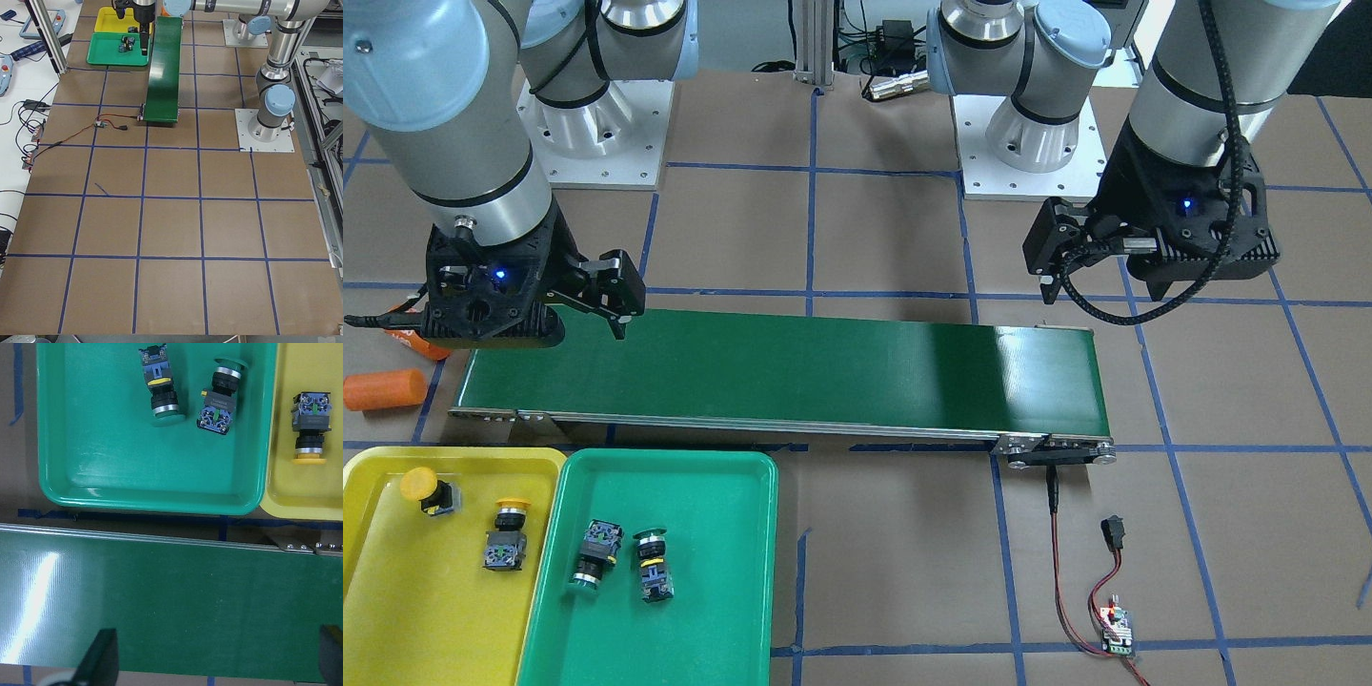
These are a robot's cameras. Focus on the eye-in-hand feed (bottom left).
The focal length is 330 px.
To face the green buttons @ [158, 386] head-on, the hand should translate 5 centimetres left and 17 centimetres up.
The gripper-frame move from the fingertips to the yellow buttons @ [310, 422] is 12 centimetres right, 13 centimetres up and 22 centimetres forward.
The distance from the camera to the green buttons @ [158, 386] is 34 centimetres.
